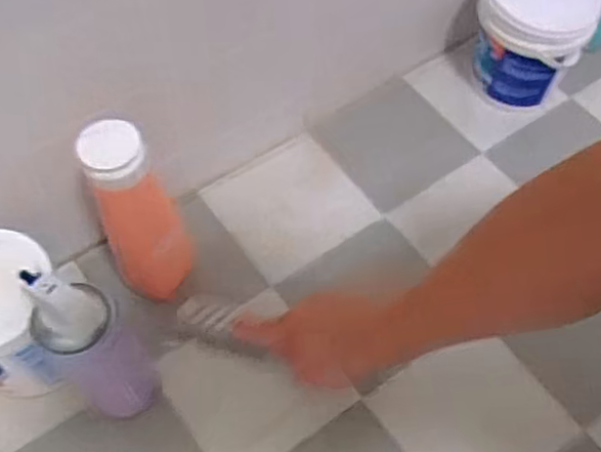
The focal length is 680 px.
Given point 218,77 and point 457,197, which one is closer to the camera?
point 218,77

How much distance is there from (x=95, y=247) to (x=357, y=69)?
0.37m

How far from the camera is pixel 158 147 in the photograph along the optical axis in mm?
718

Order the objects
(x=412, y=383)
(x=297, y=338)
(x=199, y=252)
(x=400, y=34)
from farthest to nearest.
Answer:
(x=400, y=34), (x=199, y=252), (x=412, y=383), (x=297, y=338)

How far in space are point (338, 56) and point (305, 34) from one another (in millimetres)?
68

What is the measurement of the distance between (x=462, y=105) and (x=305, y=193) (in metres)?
0.28

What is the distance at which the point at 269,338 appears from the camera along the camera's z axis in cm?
64.3

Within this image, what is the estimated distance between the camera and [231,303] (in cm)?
69.2

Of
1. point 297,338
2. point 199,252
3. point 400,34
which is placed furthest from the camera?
point 400,34

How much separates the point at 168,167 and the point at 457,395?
0.38 m

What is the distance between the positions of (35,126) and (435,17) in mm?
484

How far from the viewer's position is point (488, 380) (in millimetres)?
649

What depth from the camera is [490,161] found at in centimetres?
80.1

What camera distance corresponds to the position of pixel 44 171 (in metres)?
0.66

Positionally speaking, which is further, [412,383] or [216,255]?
[216,255]

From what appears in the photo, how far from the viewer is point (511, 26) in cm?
74.1

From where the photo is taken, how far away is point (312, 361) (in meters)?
0.56

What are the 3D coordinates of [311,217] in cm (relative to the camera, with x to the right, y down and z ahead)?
(1.4, -0.8, 76.1)

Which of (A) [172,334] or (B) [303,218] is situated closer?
(A) [172,334]

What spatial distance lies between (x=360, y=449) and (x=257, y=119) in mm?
379

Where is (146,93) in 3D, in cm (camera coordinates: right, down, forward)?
(-14.5, -12.4, 66.8)

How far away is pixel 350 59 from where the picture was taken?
2.652 ft

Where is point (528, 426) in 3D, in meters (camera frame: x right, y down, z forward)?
(0.219, 0.193, 0.628)
